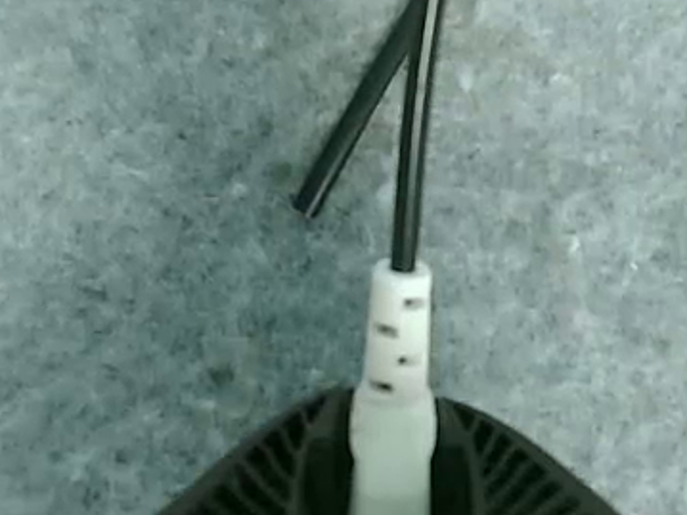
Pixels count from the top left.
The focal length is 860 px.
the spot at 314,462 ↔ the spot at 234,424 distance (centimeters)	6.4
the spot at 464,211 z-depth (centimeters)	17.2
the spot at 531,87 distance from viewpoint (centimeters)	17.7
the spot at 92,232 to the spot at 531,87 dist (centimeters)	9.5
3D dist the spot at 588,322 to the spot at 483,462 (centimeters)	6.4
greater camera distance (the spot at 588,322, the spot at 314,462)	spot at 588,322
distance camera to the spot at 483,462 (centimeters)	10.6
